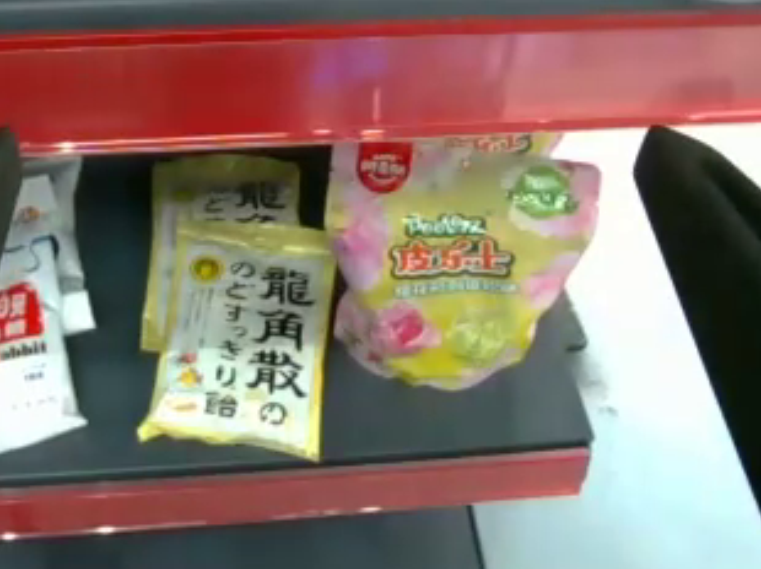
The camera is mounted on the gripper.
### Looking at this picture, how long is the yellow packet at 241,369, in cm? Format: JSON
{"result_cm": 18.0}

### What gripper opening do I need for the yellow packet at 241,369, in cm? Format: JSON
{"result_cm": 11.9}

### Compute the depth of the white packet at 15,405 in camera coordinates. Give it in cm. Format: JSON
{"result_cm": 59.2}

